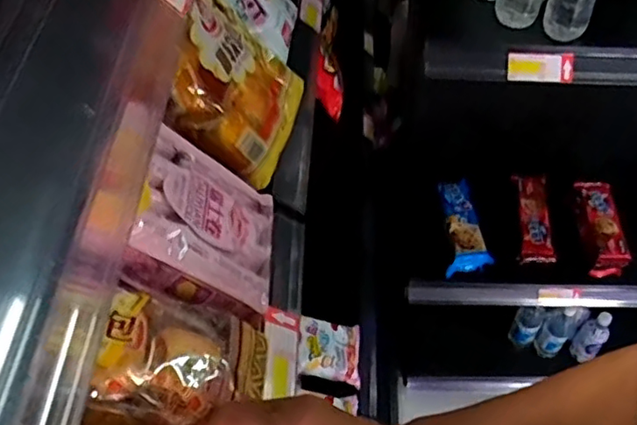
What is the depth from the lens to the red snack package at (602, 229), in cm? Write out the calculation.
Edges: (590, 181), (613, 278)
True size across the view ≈ 22.7 cm
Size in pixels = √((613 − 590)² + (278 − 181)²) = 100 px
Focal length ≈ 600 px
Distance = focal length × true size / size in pixels = 600 × 22.7 / 100 = 136.2 cm
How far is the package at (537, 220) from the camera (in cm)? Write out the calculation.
Edges: (532, 176), (538, 264)
True size across the view ≈ 20.5 cm
Size in pixels = √((538 − 532)² + (264 − 176)²) = 88 px
Distance = focal length × true size / size in pixels = 600 × 20.5 / 88 = 139.8 cm
